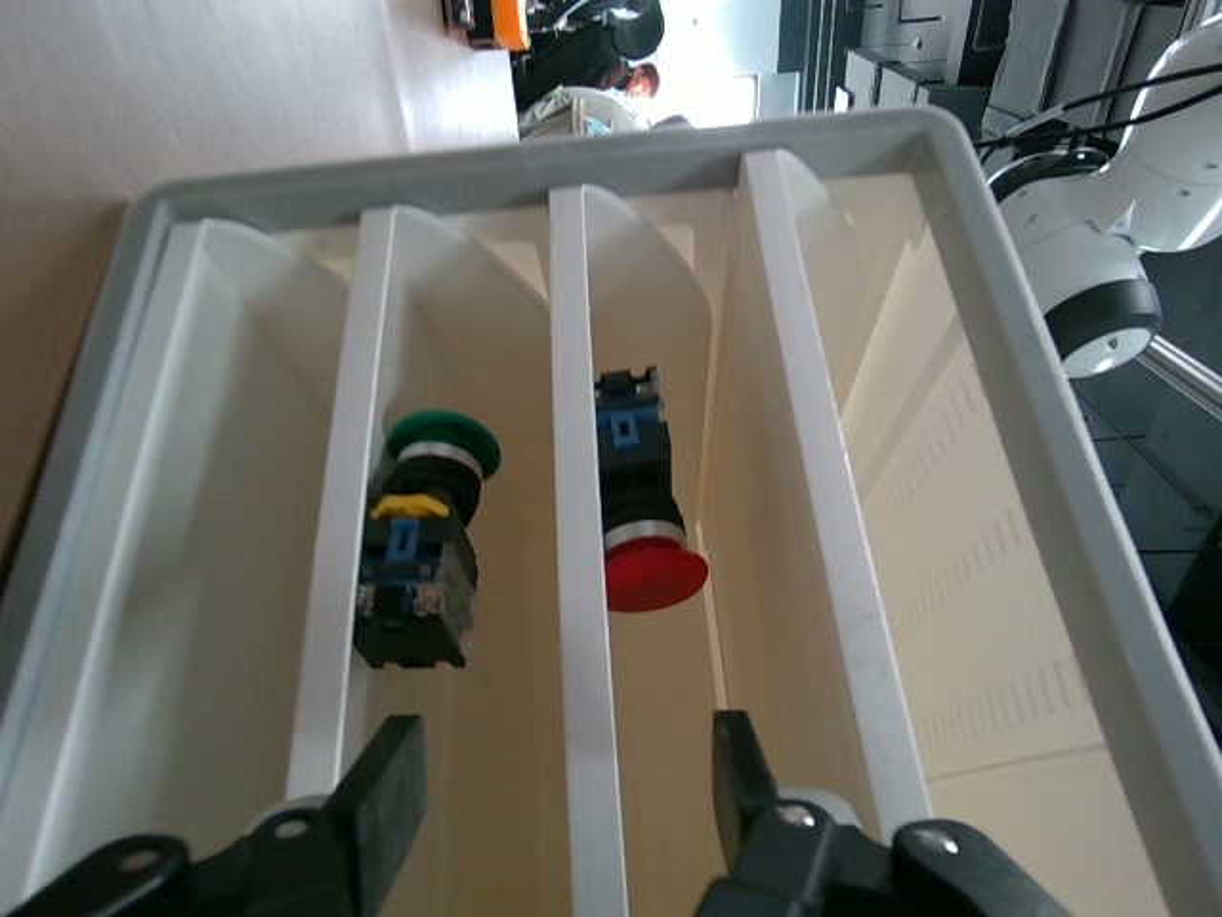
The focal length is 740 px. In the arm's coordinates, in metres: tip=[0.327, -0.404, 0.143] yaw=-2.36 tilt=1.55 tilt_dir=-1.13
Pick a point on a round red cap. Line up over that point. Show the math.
Round red cap: at (655, 574)
Spot straight below the gripper: (570, 746)
Error right in the picture ≈ -0.002 m
Error up in the picture ≈ 0.063 m
Picture right, in the arm's axes = (cos(yaw), sin(yaw)) = (cos(-2.36), sin(-2.36)) = (-0.710, -0.704)
Picture up, in the arm's axes = (-sin(yaw), cos(yaw)) = (0.704, -0.710)
Move = error right · picture right + error up · picture up = -0.002 · (-0.710, -0.704) + 0.063 · (0.704, -0.710) = (0.046, -0.043) m
New position = tip + move = (0.327, -0.404) + (0.046, -0.043) = (0.373, -0.447) m
Length of the move = √(0.046² + (-0.043)²) = 0.063 m
Lined up before moving (within 0.02 m)? 0.063 ≥ 0.02, so no
